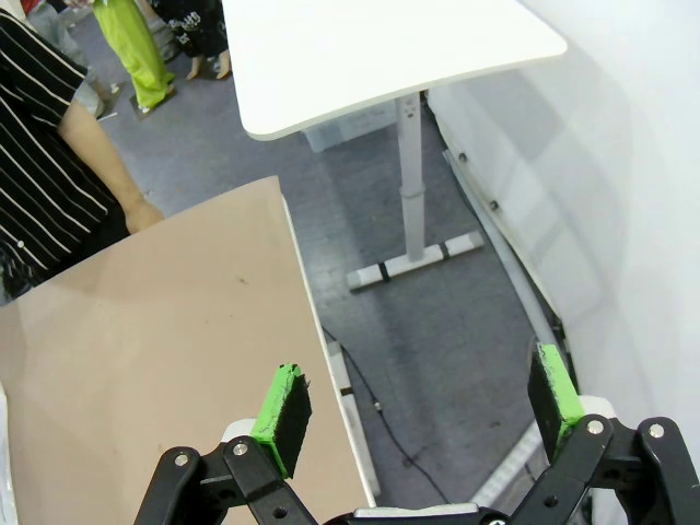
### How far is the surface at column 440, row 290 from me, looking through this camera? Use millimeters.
1299 millimeters.

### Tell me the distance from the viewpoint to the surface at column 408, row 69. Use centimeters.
Somewhere near 59.9 centimeters.

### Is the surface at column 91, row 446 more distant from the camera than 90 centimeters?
No

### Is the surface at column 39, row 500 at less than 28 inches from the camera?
Yes

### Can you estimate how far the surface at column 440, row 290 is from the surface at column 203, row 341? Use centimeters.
I'd say 98.6 centimeters.

